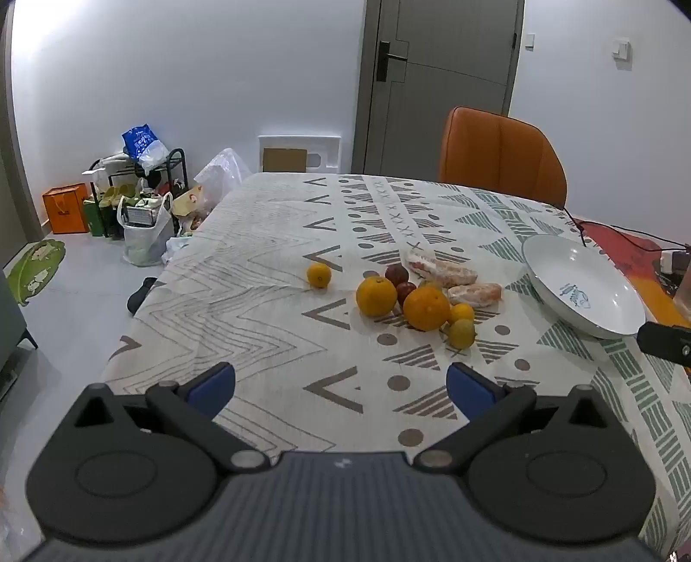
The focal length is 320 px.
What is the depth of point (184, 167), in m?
1.653
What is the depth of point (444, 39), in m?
1.274
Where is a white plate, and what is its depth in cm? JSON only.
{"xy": [572, 278], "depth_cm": 37.9}
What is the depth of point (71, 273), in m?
1.404
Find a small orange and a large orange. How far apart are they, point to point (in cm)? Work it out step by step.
Small orange: pixel (375, 297), depth ≈ 29.0 cm
Large orange: pixel (426, 307), depth ≈ 27.6 cm
Difference in the image plane ≈ 4.4 cm
Depth difference = 29.0 - 27.6 = 1.4 cm
Straight-line distance = √(difference in the image plane² + depth difference²) = √(4.4² + 1.4²) = 4.6 cm
